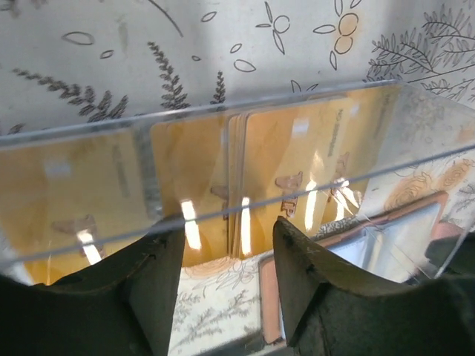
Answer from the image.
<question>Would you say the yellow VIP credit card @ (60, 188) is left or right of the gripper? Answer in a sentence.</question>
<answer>In the photo, the yellow VIP credit card @ (60, 188) is found to the left of the gripper.</answer>
